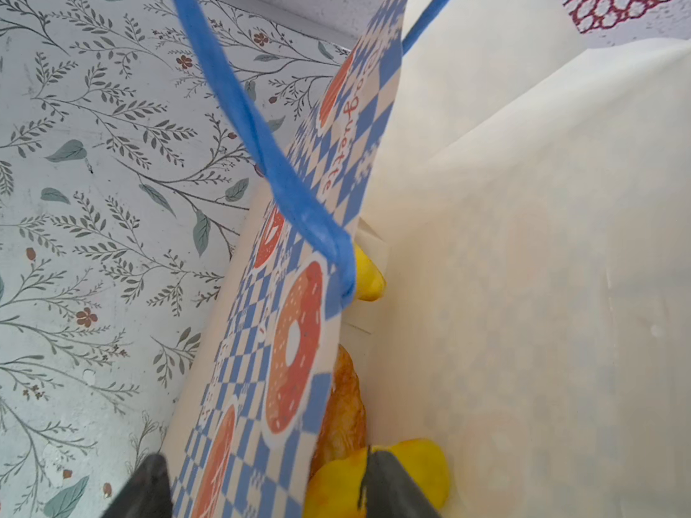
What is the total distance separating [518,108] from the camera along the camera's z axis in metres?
0.233

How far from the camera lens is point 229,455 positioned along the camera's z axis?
136mm

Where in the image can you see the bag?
[551, 322]

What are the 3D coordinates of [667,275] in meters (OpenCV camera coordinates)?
(0.116, 0.005, 0.178)

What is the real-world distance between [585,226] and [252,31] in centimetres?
37.4

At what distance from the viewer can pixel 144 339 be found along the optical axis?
314mm

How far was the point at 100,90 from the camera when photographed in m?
0.341

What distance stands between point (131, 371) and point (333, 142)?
0.828 feet

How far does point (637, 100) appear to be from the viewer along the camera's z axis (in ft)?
0.661

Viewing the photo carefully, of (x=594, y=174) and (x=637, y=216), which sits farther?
(x=594, y=174)

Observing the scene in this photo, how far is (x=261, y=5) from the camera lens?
17.61 inches

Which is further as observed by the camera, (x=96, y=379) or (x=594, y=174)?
(x=96, y=379)

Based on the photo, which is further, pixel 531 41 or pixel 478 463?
pixel 478 463

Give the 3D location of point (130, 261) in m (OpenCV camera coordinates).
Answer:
(-0.180, 0.002, 0.321)

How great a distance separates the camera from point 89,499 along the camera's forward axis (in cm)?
27.5

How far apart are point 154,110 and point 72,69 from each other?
0.078 m

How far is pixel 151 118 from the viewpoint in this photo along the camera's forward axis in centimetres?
35.8
